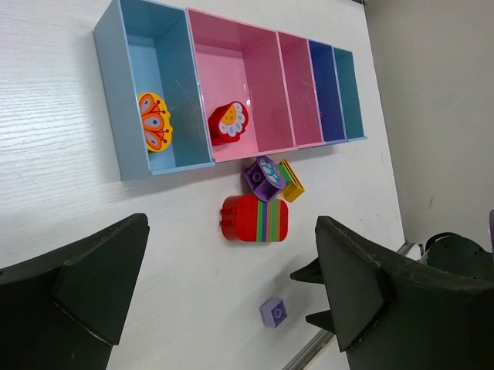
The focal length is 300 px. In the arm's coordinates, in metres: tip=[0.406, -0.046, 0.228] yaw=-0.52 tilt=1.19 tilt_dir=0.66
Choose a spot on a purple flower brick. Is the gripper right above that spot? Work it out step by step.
Purple flower brick: at (262, 176)
Going straight down, the gripper lands at: (92, 227)
Gap right in the picture ≈ 0.205 m
Gap up in the picture ≈ 0.073 m
Picture right, in the arm's axes = (cos(yaw), sin(yaw)) = (cos(-0.52), sin(-0.52)) = (0.868, -0.497)
Picture up, in the arm's axes = (-sin(yaw), cos(yaw)) = (0.497, 0.868)
Move = gap right · picture right + gap up · picture up = 0.205 · (0.868, -0.497) + 0.073 · (0.497, 0.868) = (0.214, -0.039) m
New position = tip + move = (0.406, -0.046) + (0.214, -0.039) = (0.620, -0.085) m
Length of the move = √(0.214² + (-0.039)²) = 0.218 m
Lined up (within 0.02 m)? 0.218 ≥ 0.02, so no
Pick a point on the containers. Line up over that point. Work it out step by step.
Containers: at (112, 100)
Going straight down, the gripper lands at: (92, 227)
Gap right in the picture ≈ 0.004 m
Gap up in the picture ≈ 0.131 m
Picture right, in the arm's axes = (cos(yaw), sin(yaw)) = (cos(-0.52), sin(-0.52)) = (0.868, -0.497)
Picture up, in the arm's axes = (-sin(yaw), cos(yaw)) = (0.497, 0.868)
Move = gap right · picture right + gap up · picture up = 0.004 · (0.868, -0.497) + 0.131 · (0.497, 0.868) = (0.069, 0.112) m
New position = tip + move = (0.406, -0.046) + (0.069, 0.112) = (0.475, 0.066) m
Length of the move = √(0.069² + 0.112²) = 0.132 m
Lined up already (within 0.02 m)? 0.132 ≥ 0.02, so no
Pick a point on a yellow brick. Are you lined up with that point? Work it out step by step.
Yellow brick: at (292, 183)
Going straight down, the gripper lands at: (92, 227)
Gap right in the picture ≈ 0.257 m
Gap up in the picture ≈ 0.068 m
Picture right, in the arm's axes = (cos(yaw), sin(yaw)) = (cos(-0.52), sin(-0.52)) = (0.868, -0.497)
Picture up, in the arm's axes = (-sin(yaw), cos(yaw)) = (0.497, 0.868)
Move = gap right · picture right + gap up · picture up = 0.257 · (0.868, -0.497) + 0.068 · (0.497, 0.868) = (0.257, -0.069) m
New position = tip + move = (0.406, -0.046) + (0.257, -0.069) = (0.663, -0.115) m
Length of the move = √(0.257² + (-0.069)²) = 0.266 m
Lined up (within 0.02 m)? 0.266 ≥ 0.02, so no
